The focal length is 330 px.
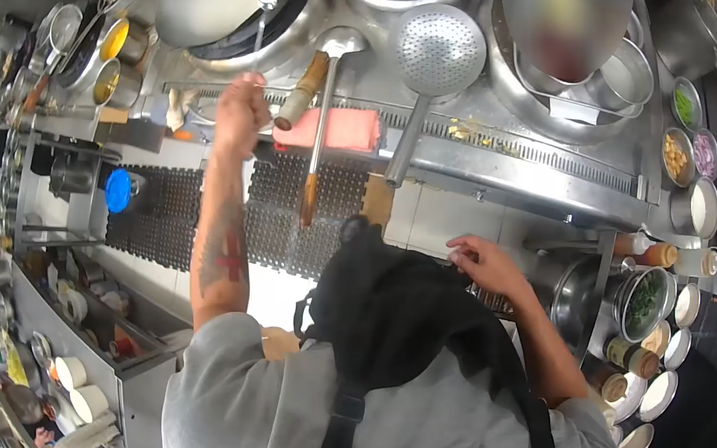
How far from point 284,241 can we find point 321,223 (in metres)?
0.22

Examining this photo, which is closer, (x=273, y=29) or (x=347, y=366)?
(x=347, y=366)

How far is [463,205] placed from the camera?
144.0cm

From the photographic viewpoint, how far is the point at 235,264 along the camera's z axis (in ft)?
1.39

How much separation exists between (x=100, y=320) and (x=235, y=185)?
151.5 centimetres

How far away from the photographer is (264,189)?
1567 mm

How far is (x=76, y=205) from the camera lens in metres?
1.62

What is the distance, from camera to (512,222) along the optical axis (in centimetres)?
141.4

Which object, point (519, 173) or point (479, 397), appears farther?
point (519, 173)

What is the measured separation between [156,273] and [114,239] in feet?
1.85

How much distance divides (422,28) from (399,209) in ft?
2.96

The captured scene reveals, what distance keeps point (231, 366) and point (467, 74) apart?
2.406 feet

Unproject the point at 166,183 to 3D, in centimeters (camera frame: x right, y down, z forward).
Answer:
(-118.2, -24.4, 174.6)

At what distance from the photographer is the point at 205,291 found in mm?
400

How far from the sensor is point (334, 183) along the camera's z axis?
1524 millimetres

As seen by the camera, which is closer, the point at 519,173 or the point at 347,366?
the point at 347,366

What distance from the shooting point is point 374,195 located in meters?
1.47

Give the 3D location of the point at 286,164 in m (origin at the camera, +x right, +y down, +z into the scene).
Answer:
(-0.349, -0.289, 1.531)

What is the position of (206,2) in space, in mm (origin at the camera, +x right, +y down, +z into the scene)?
(-374, -552, 604)

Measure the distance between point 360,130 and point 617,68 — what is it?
0.83m

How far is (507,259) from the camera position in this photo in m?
0.48
